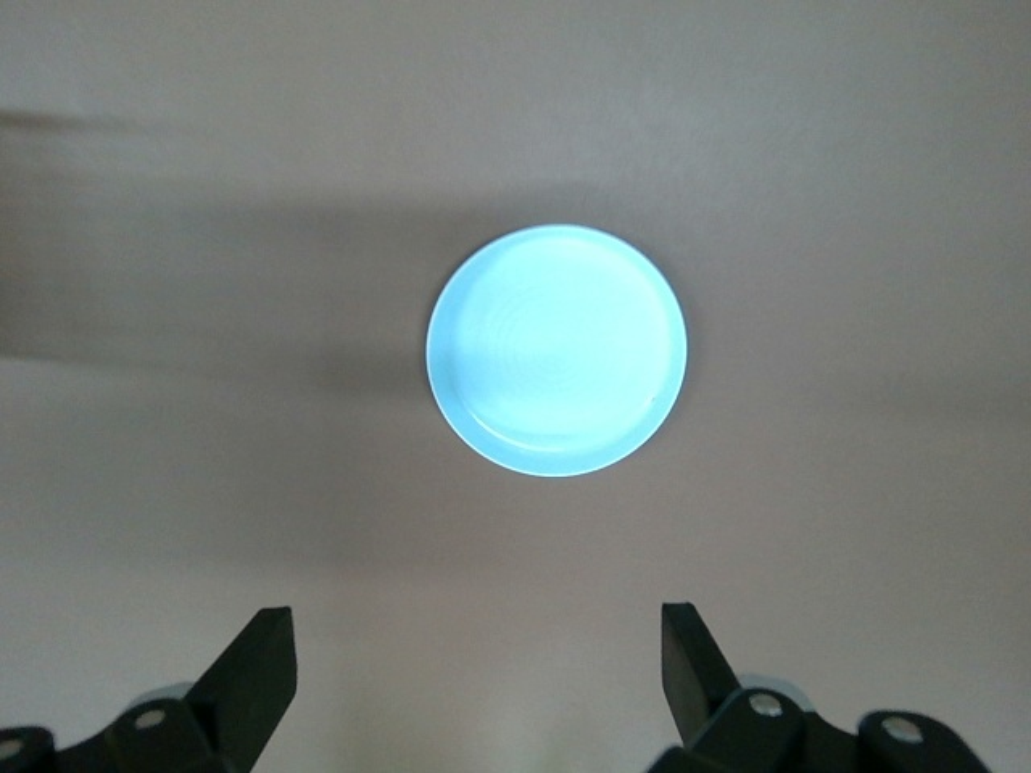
<question>For a two-finger grasp, how wide is the round glossy pale blue plate at pixel (556, 338)? (Unit: centimetres)</question>
<answer>18.8 cm.</answer>
<question>Distance of the round glossy pale blue plate at pixel (556, 338) from the lens? (Unit: centimetres)</question>
<answer>45.9 cm.</answer>
